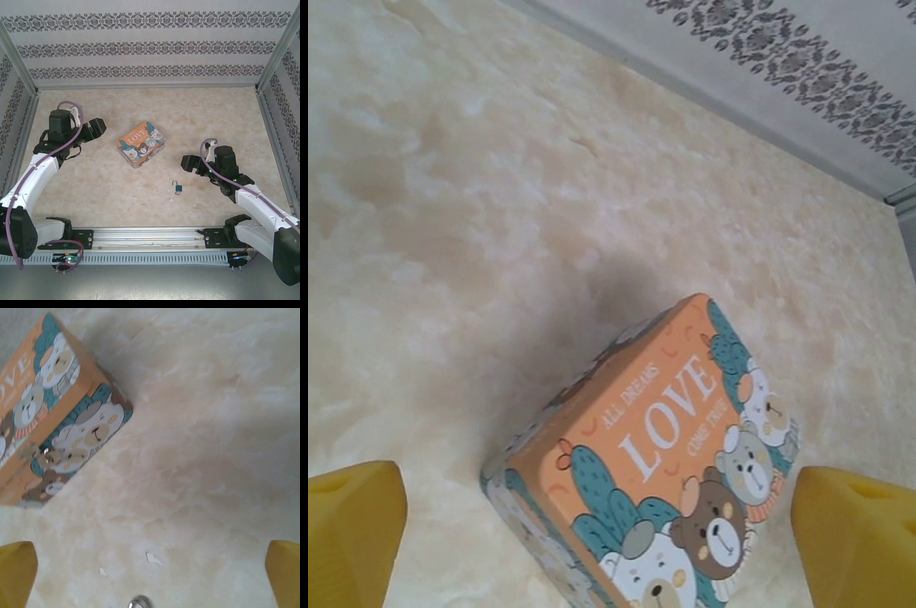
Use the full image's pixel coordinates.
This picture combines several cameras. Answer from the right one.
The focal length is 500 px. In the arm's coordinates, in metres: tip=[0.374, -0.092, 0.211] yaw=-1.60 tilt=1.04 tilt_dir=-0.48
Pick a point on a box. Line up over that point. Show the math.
Box: pixel (643, 469)
Going straight down, the gripper lands at: (354, 516)
Error right in the picture ≈ 0.117 m
Error up in the picture ≈ 0.025 m
Picture right, in the arm's axes = (cos(yaw), sin(yaw)) = (cos(-1.60), sin(-1.60)) = (-0.029, -1.000)
Picture up, in the arm's axes = (-sin(yaw), cos(yaw)) = (1.000, -0.029)
Move = error right × picture right + error up × picture up = 0.117 × (-0.029, -1.000) + 0.025 × (1.000, -0.029) = (0.022, -0.118) m
Goal = tip + move = (0.374, -0.092) + (0.022, -0.118) = (0.396, -0.210) m
Length of the move = √(0.022² + (-0.118)²) = 0.120 m
Lined up before moving (within 0.02 m)? 0.120 ≥ 0.02, so no
